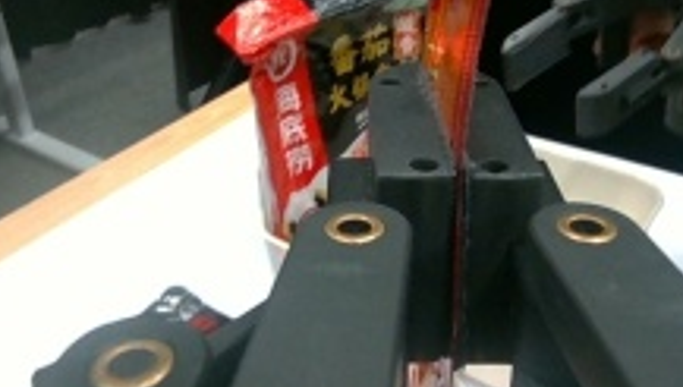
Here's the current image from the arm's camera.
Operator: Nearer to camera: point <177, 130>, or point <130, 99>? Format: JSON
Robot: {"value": "point <177, 130>"}
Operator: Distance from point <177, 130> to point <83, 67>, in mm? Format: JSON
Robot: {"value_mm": 1887}
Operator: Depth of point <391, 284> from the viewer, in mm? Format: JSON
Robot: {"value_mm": 69}
